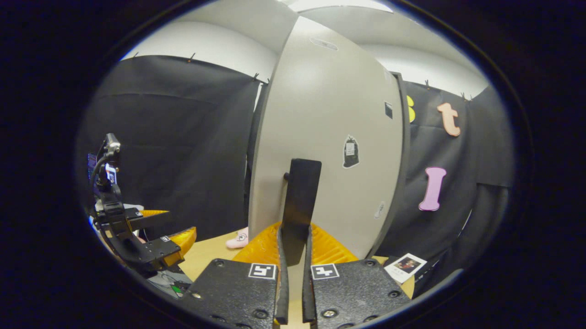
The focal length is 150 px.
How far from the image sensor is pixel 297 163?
0.357 ft

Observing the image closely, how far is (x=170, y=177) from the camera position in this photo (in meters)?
0.52

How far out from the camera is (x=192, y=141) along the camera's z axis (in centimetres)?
58.4

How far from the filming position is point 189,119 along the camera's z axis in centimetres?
54.1

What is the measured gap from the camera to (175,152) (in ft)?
1.73

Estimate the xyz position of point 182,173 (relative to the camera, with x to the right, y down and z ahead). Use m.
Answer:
(-0.505, -0.028, 0.578)

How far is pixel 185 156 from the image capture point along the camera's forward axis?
571 millimetres

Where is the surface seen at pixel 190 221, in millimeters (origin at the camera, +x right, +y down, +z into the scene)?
(-523, 256, 635)

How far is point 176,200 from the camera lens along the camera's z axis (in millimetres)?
558

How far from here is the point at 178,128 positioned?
511mm
